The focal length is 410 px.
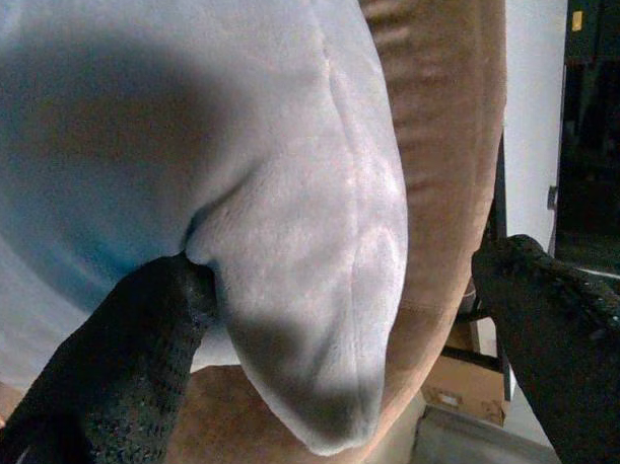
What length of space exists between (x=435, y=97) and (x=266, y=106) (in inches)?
14.99

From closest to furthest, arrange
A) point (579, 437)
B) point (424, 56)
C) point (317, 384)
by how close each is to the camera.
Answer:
point (579, 437)
point (317, 384)
point (424, 56)

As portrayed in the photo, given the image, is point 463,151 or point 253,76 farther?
point 463,151

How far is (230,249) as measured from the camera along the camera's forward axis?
84mm

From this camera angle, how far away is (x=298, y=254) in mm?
87

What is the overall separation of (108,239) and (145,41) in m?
0.04

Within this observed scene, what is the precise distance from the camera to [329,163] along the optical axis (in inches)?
3.42

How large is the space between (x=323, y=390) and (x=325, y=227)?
0.04m

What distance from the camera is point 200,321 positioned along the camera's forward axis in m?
0.08

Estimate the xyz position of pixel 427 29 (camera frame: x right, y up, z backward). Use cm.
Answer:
(11.2, 19.3, -39.4)

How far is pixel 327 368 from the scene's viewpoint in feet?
0.31

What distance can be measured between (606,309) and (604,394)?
0.044 feet

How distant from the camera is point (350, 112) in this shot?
91 millimetres

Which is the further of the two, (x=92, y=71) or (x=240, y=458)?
(x=240, y=458)

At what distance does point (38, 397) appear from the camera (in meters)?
0.06

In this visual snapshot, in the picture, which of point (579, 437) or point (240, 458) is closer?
point (579, 437)

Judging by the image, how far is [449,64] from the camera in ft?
1.34

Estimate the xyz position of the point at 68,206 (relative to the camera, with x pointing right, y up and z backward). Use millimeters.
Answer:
(-52, 6, -89)

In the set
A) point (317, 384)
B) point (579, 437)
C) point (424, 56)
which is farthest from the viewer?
point (424, 56)

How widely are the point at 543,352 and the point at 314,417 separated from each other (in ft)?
0.17

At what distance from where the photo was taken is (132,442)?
6.2 centimetres

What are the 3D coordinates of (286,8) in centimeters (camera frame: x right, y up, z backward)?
(-0.5, 4.7, -8.6)

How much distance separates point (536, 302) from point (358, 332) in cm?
3.9
